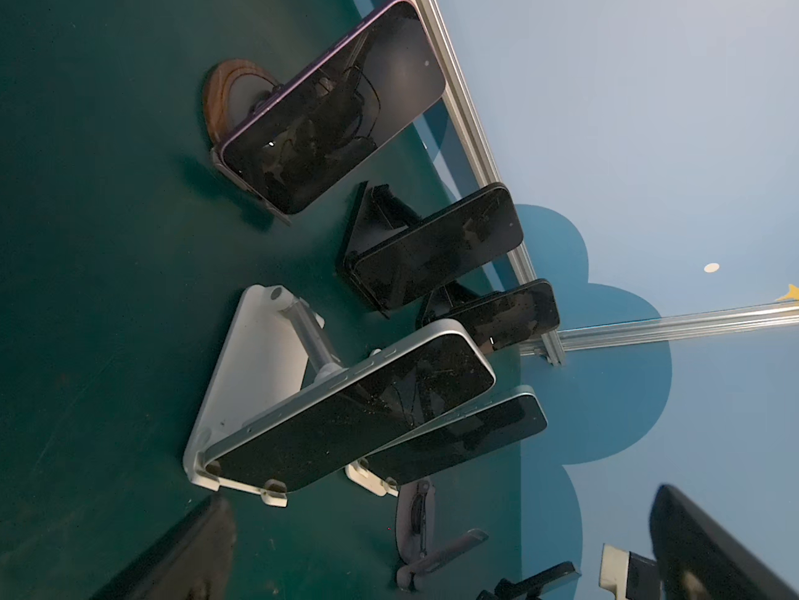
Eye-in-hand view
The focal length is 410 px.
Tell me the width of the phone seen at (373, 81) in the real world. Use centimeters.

6.4

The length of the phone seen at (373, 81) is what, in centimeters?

14.4

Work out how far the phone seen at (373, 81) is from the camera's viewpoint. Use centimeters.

24.9

